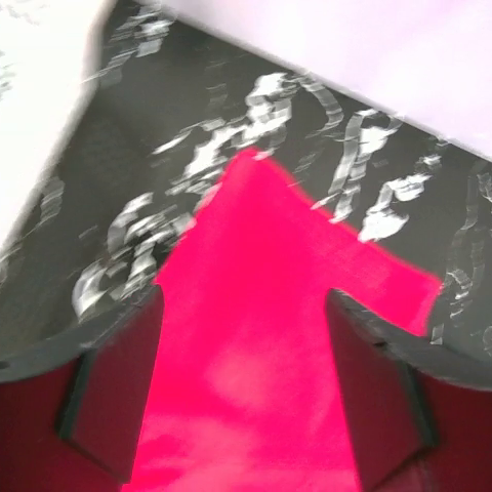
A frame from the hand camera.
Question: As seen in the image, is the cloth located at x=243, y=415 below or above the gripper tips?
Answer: below

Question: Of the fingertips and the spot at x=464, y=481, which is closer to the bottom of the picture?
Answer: the spot at x=464, y=481

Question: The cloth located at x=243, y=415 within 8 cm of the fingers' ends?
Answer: no

